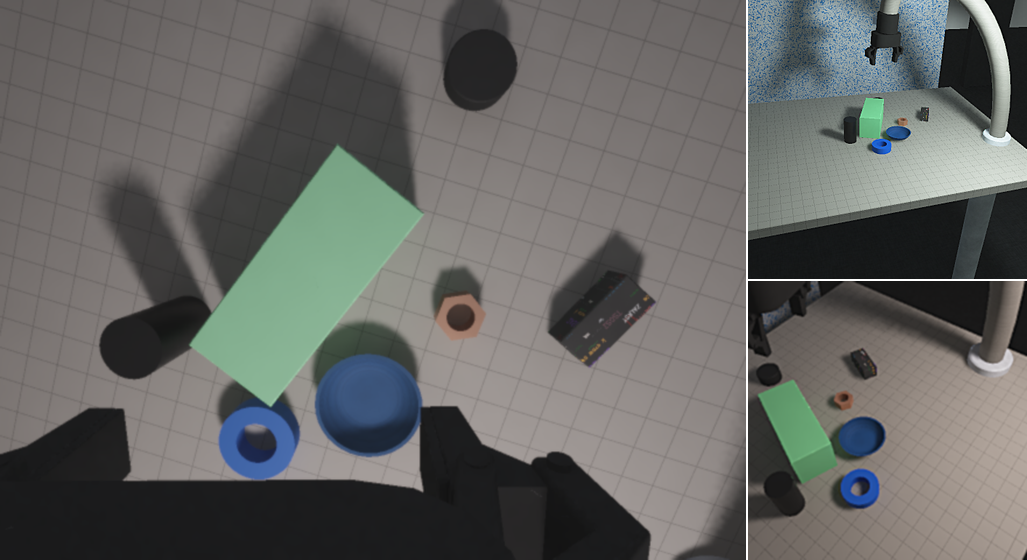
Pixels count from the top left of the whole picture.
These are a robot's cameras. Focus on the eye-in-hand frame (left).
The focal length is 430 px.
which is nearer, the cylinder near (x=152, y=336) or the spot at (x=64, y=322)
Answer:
cylinder near (x=152, y=336)
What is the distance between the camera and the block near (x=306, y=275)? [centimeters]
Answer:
26
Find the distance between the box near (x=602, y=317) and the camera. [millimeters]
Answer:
297
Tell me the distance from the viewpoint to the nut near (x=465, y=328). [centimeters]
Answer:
32
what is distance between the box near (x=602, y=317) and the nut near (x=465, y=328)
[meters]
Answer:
0.09
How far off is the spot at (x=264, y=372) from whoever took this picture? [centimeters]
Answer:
27
